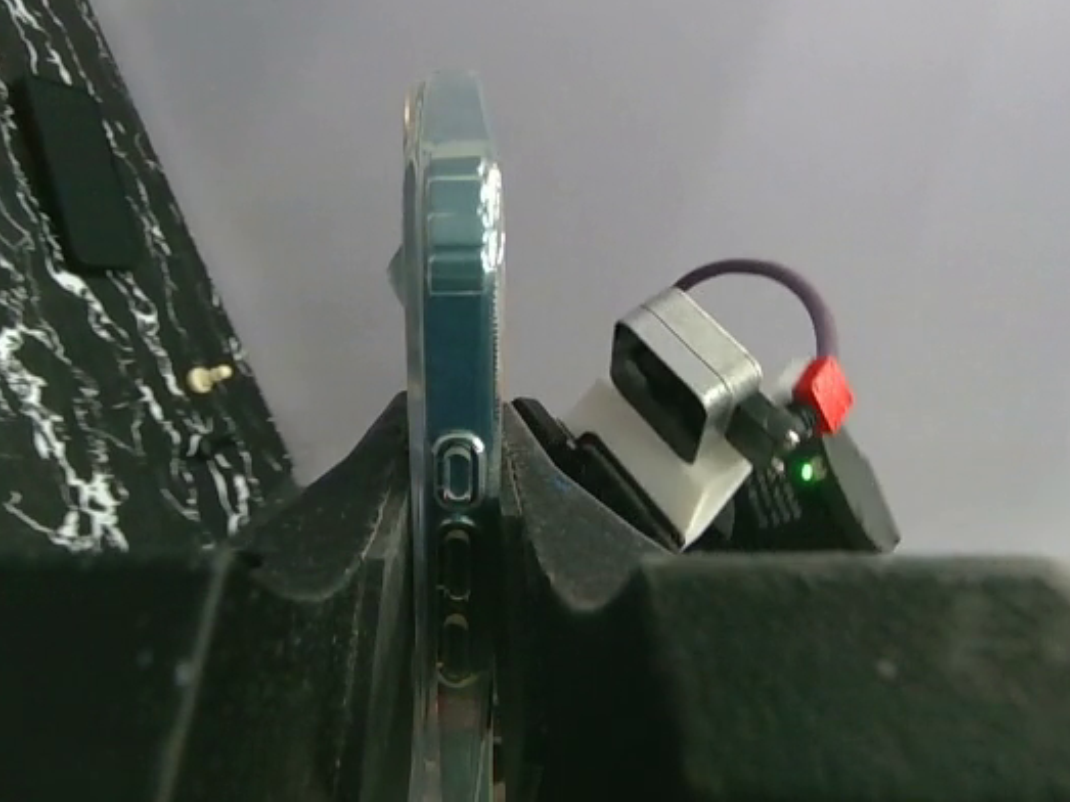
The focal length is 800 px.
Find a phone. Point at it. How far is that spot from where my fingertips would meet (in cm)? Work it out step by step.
Where the fingertips would meet: pixel (455, 415), depth: about 14.9 cm
Phone: pixel (447, 271), depth: about 8.9 cm
Ahead = object depth - fingertip depth = 8.9 - 14.9 = -6.0 cm
Right of the fingertips: about 0.0 cm
Down from the fingertips: about -2.3 cm
Straight-line distance = sqrt(ahead^2 + right^2 + down^2) = sqrt((-6.0)^2 + 0.0^2 + (-2.3)^2) = 6.4 cm
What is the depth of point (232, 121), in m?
0.728
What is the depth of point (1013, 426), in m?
0.669
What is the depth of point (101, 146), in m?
0.638
